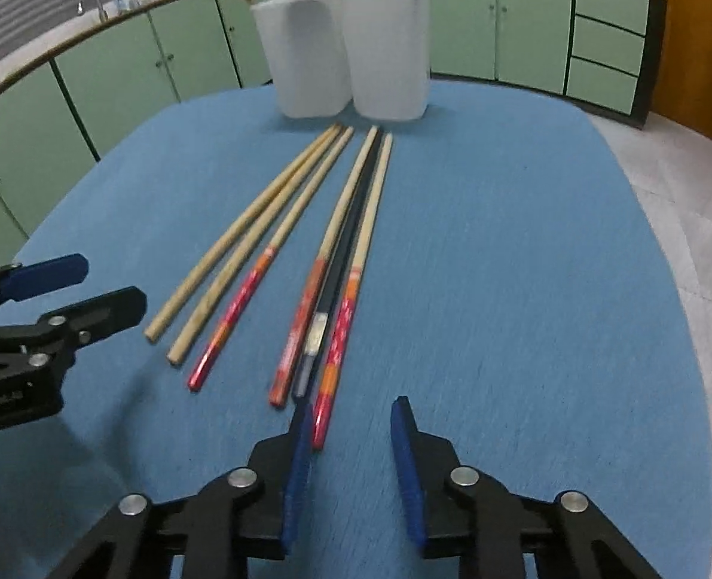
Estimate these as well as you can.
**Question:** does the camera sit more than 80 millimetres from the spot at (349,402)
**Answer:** yes

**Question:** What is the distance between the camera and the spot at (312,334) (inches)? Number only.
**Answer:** 6

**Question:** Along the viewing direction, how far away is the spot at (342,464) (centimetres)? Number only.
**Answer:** 12

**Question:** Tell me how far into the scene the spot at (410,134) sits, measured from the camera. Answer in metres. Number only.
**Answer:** 0.28

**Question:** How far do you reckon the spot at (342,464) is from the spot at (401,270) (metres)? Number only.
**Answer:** 0.10

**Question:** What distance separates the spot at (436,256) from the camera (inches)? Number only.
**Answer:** 7

